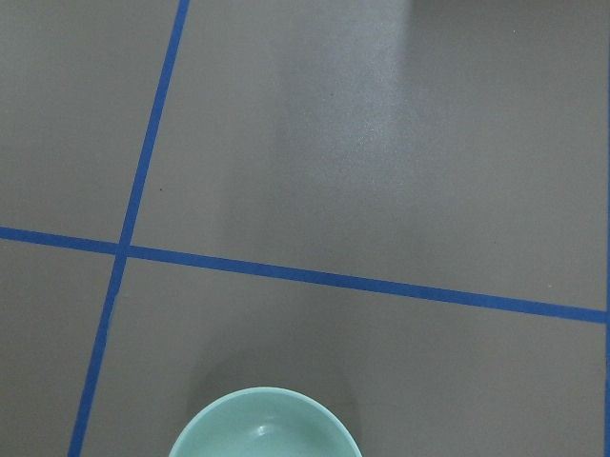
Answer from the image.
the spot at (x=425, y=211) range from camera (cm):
37
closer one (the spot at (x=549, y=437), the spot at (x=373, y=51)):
spot at (x=549, y=437)
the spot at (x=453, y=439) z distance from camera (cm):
33
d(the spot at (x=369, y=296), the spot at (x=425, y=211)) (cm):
9
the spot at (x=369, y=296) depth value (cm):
36
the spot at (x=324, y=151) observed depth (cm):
39
